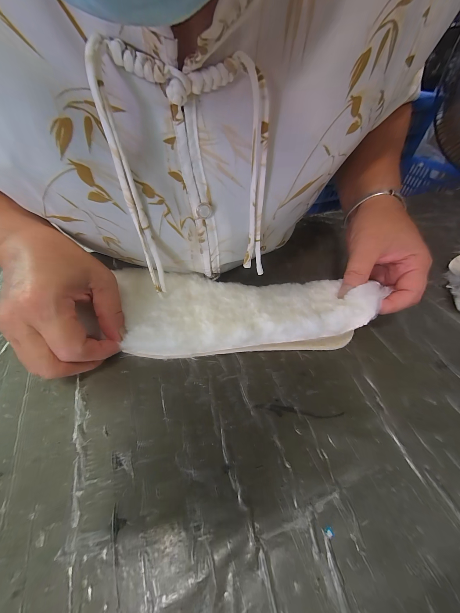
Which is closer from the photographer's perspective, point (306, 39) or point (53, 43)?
point (53, 43)

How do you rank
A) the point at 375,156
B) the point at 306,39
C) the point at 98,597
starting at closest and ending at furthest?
the point at 98,597
the point at 306,39
the point at 375,156

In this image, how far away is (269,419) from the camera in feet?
0.559

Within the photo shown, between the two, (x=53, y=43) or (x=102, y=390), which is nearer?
(x=53, y=43)

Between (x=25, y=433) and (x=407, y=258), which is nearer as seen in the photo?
(x=25, y=433)

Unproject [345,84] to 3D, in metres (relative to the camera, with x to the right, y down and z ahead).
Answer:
(0.082, -0.158, 0.154)

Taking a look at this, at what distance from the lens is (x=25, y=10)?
0.348 feet

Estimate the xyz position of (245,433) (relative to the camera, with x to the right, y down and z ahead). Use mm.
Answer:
(11, 96, 164)

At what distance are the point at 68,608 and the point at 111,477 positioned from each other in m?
0.052

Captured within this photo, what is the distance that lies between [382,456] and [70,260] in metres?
0.277

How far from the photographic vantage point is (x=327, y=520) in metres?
0.135

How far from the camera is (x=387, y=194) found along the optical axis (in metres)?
0.225

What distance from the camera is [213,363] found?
19.8 cm

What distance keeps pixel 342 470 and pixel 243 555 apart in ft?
0.264

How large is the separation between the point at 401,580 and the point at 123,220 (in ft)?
0.933

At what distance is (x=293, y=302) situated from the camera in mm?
211

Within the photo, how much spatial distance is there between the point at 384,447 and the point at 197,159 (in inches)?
10.32

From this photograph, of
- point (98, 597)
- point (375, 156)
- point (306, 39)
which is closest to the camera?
point (98, 597)

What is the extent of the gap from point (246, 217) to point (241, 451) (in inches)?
7.28

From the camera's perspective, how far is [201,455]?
154 mm

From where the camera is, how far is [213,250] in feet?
0.649

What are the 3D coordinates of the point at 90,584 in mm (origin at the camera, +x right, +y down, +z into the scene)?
(-73, 146, 114)

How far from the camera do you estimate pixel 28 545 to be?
12.1 cm
